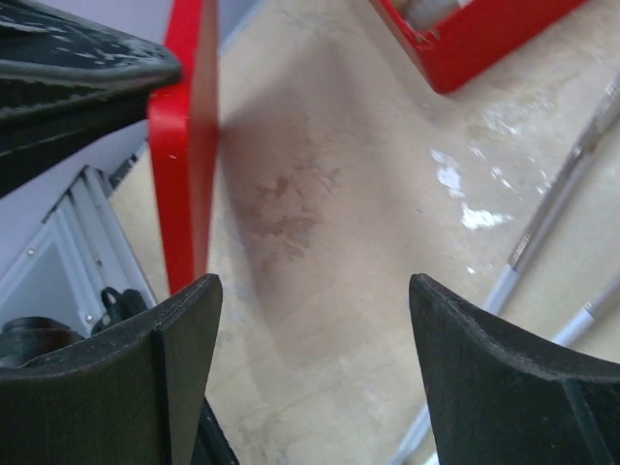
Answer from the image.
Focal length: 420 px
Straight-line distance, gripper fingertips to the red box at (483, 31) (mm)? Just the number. 211
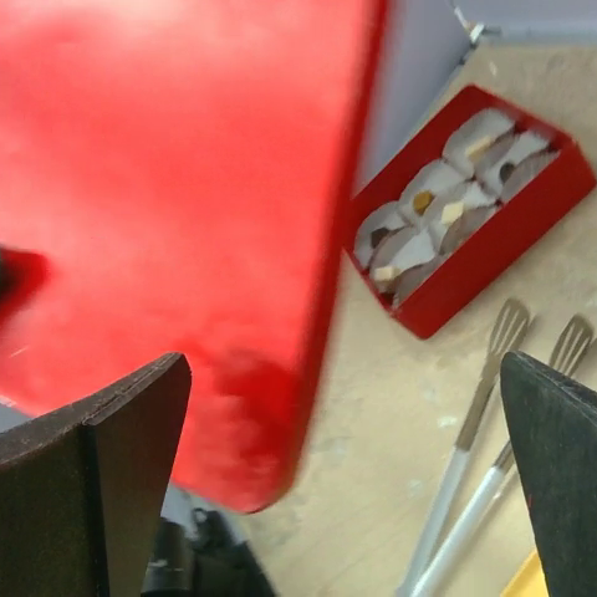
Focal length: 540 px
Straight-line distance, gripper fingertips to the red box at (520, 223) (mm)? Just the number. 426
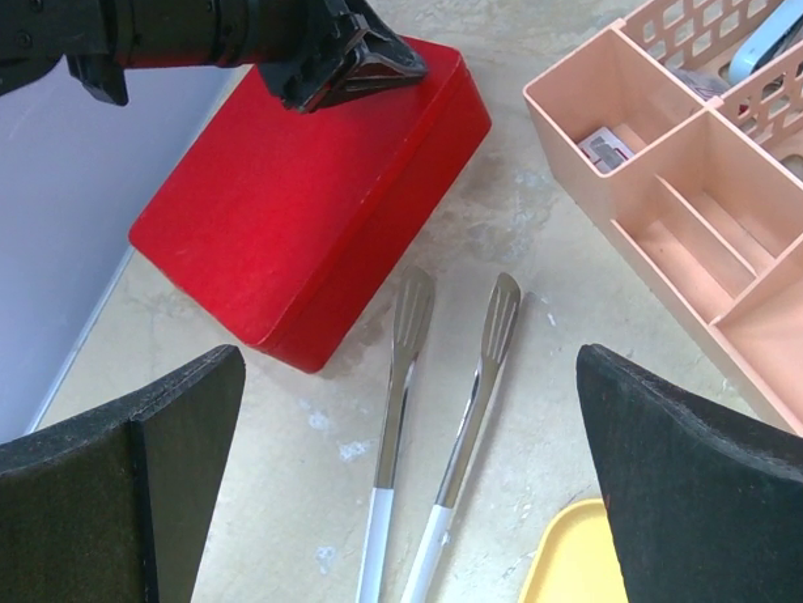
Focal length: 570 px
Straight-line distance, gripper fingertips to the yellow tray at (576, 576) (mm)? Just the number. 225
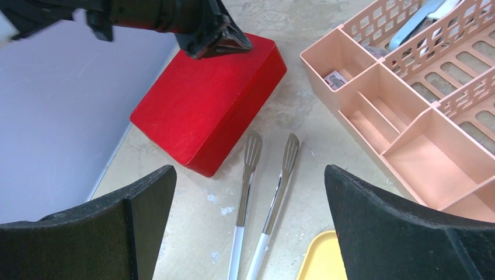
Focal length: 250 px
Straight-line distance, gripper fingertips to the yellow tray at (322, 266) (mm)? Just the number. 233
